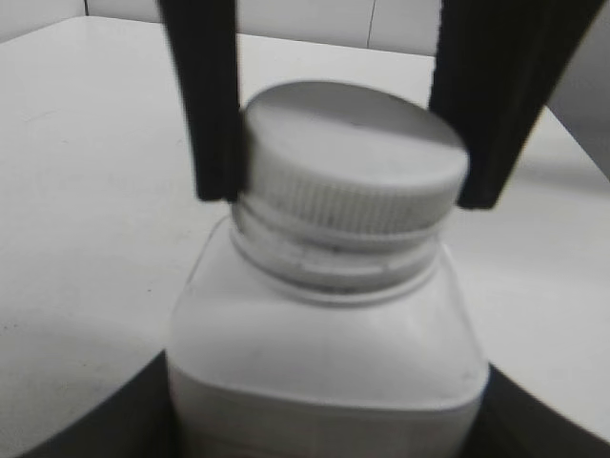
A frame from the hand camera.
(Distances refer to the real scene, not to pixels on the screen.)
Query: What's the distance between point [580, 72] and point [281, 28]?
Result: 334 millimeters
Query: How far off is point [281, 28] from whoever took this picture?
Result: 551 millimeters
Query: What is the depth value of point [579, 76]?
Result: 512 millimeters
